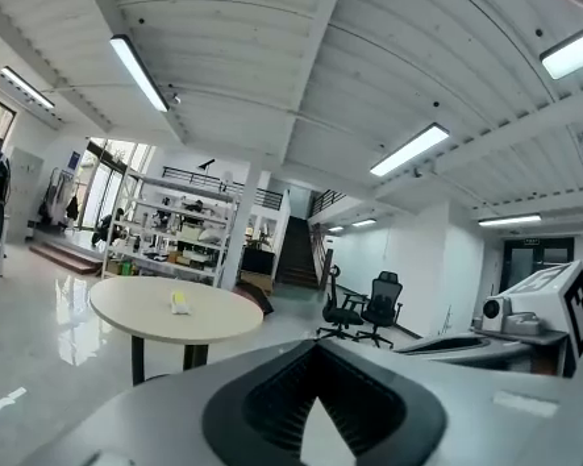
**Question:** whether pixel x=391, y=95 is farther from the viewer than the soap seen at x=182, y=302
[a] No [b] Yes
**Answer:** [b] Yes

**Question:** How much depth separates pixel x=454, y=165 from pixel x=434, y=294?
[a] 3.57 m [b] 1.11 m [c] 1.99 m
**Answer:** [b] 1.11 m

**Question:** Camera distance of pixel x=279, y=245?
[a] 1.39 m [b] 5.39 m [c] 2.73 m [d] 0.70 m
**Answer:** [b] 5.39 m

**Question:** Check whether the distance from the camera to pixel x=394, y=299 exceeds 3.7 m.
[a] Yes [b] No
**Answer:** [b] No

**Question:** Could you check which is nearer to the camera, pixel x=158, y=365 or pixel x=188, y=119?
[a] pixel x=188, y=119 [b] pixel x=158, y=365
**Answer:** [b] pixel x=158, y=365

